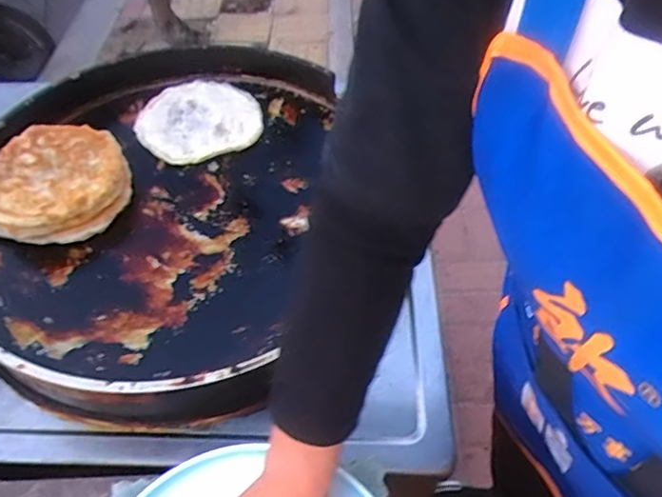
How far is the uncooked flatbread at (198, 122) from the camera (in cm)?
77.8
